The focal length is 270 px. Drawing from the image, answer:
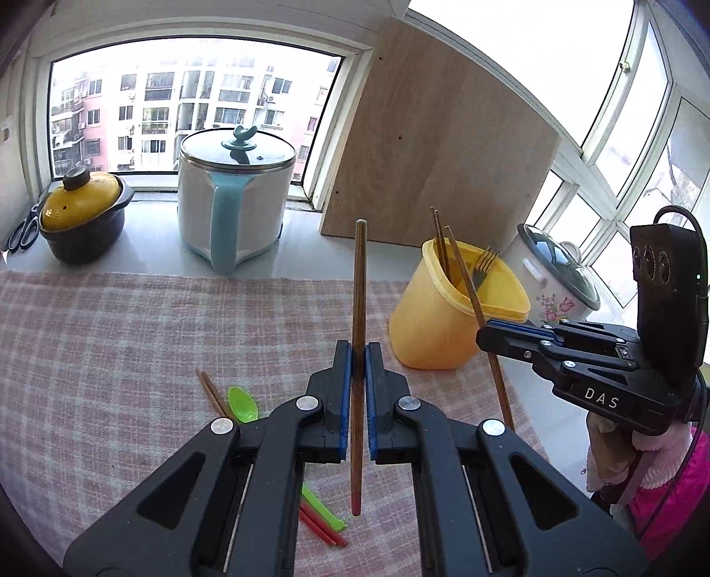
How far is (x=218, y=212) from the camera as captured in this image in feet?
0.849

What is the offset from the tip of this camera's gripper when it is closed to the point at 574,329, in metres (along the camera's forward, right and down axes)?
(0.017, 0.157, 0.000)

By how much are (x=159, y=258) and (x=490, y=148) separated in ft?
2.084

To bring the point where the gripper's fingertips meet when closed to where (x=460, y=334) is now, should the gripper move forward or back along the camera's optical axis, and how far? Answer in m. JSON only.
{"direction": "forward", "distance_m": 0.149}

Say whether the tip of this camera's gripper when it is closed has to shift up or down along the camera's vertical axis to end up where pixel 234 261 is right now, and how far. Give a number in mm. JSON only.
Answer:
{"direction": "up", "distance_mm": 58}

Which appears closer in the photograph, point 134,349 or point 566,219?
point 134,349

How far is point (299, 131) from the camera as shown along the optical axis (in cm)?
47.6

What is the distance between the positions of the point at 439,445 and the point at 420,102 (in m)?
0.481

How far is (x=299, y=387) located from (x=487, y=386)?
0.907 feet

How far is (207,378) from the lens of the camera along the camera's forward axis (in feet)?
0.780

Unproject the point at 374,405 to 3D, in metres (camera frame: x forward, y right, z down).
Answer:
(0.083, 0.006, 0.041)

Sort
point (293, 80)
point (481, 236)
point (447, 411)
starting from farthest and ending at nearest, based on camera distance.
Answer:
point (481, 236)
point (293, 80)
point (447, 411)

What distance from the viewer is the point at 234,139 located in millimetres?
316

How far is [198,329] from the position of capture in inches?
10.75

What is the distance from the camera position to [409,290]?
0.330 metres

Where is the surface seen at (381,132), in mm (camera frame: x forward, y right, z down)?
(402, 42, -243)

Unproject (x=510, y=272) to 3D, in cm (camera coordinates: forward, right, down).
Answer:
(33.0, 21.0, -1.1)

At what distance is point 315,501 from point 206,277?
11.86 inches

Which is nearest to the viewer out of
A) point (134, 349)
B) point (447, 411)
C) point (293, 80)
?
point (134, 349)

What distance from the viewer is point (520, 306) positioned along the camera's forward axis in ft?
0.979

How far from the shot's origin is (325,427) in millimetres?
72

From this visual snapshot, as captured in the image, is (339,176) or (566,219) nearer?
(339,176)

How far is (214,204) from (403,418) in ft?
0.893

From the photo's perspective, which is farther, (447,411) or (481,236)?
(481,236)

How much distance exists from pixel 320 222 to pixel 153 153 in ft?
1.263

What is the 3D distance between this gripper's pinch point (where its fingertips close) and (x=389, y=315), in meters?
0.274

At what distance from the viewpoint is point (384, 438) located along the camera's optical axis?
7.0cm
